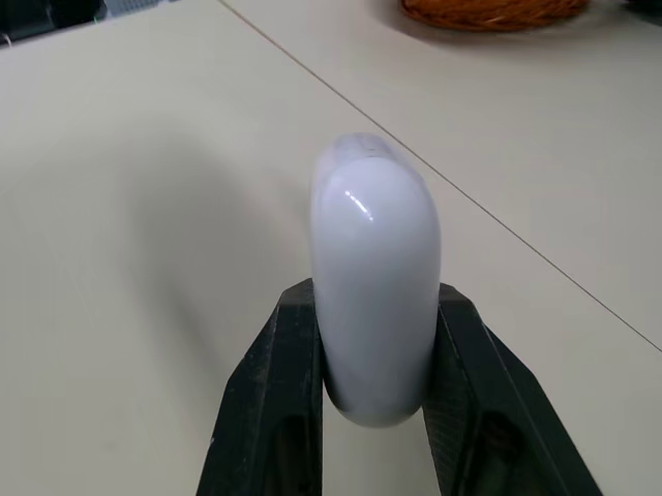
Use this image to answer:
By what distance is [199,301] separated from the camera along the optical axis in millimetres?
213

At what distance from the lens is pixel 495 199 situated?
24.5cm

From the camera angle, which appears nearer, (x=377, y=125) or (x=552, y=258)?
(x=552, y=258)

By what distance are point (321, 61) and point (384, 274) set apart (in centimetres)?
37.4

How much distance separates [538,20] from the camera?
1.240 feet

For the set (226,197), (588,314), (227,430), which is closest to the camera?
(227,430)

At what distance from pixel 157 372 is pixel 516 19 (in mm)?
415

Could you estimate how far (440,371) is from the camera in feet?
0.224

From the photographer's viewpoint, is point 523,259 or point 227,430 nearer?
point 227,430

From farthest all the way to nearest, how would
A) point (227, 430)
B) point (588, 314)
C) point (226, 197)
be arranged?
point (226, 197) → point (588, 314) → point (227, 430)

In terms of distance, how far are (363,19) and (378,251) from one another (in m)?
0.458

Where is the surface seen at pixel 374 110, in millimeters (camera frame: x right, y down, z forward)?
(32, -111, 322)

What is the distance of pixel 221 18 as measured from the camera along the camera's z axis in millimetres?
484

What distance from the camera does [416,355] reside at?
0.067 meters

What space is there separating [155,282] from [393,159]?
0.629ft

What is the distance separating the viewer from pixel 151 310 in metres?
0.211

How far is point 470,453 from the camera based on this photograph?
6.1 centimetres

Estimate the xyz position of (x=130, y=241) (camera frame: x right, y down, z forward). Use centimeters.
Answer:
(-12.5, -0.5, 24.5)

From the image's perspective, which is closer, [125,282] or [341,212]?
[341,212]

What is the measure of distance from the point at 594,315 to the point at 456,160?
129 mm

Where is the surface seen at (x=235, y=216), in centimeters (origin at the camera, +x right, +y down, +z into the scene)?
(-6.2, -2.1, 25.3)

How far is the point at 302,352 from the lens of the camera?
62mm
